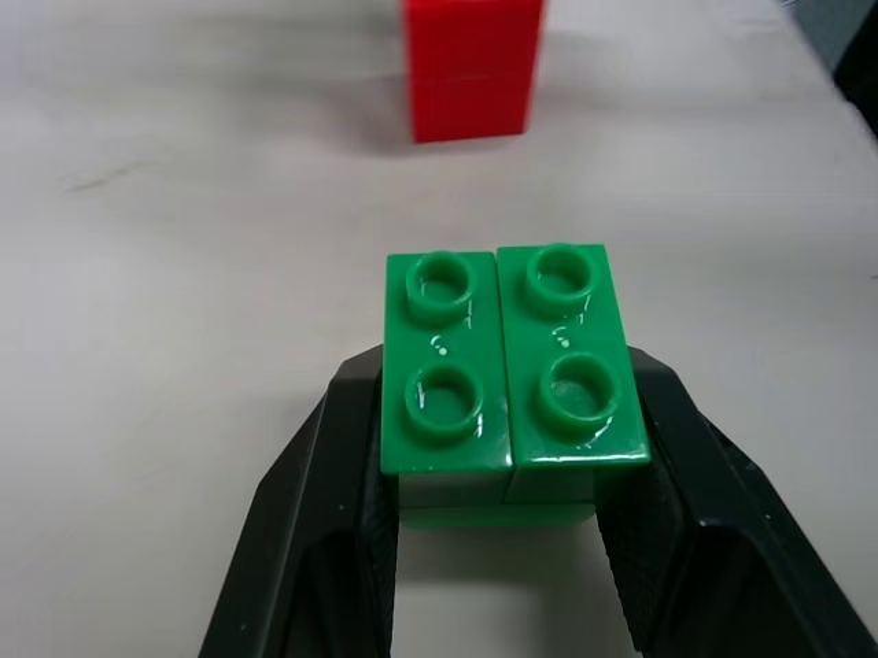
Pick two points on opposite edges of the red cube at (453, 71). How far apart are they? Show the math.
Real size ≈ 3.1 cm
Edges: (406, 71), (535, 71)
Apparent size = 535 − 406 = 129 px
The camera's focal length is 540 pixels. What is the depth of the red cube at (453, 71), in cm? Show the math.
Distance = focal length × real size ÷ apparent size = 540 × 3.1 ÷ 129 = 13.0 cm
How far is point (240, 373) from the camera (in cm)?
11.0
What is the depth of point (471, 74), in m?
0.127
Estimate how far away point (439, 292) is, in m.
0.079
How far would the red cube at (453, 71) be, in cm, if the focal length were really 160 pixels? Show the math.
Distance = focal length × real size ÷ apparent size = 160 × 3.1 ÷ 129 = 3.8 cm
